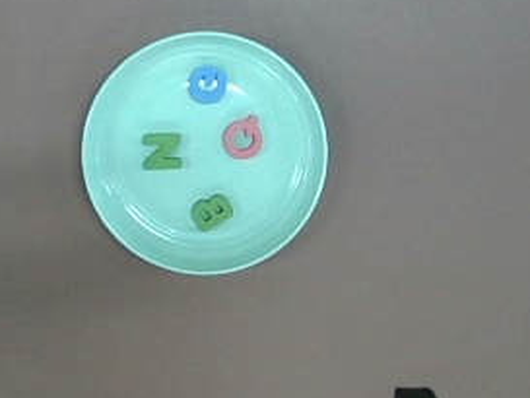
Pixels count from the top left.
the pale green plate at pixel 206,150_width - 0.199 m
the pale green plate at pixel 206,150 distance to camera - 0.627 m
